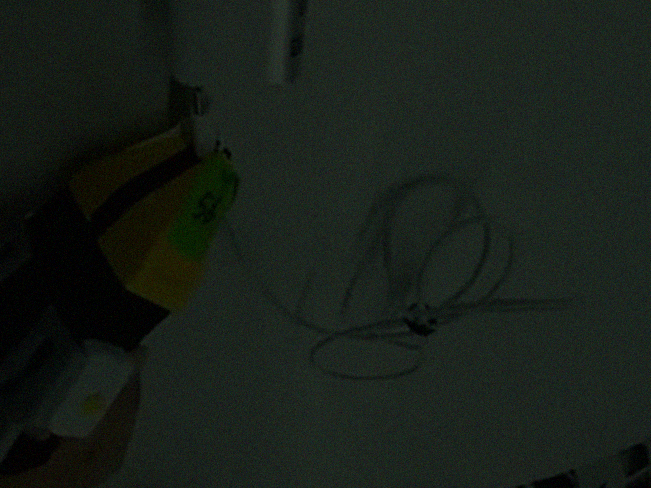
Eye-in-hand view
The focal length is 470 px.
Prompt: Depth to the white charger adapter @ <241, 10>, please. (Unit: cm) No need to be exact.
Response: 9cm

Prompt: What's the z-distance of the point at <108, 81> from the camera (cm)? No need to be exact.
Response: 14cm

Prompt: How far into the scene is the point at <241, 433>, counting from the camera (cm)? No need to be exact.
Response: 36cm

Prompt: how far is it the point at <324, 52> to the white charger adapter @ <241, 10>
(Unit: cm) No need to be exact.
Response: 5cm

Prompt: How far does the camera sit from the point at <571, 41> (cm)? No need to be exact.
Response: 15cm

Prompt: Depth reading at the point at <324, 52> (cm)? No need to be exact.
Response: 14cm

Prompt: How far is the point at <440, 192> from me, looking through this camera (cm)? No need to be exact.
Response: 20cm

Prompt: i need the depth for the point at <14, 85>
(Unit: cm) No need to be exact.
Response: 13cm

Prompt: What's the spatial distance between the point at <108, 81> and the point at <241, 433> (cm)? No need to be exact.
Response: 31cm

